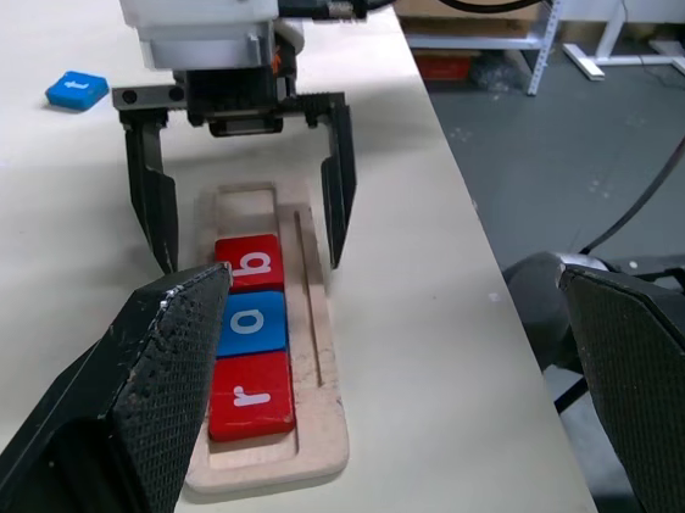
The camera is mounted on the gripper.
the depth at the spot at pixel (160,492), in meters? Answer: It's roughly 0.069 m from the lens.
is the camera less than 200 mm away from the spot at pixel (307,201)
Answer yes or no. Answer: No.
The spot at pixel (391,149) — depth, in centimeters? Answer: Roughly 31.4 cm.
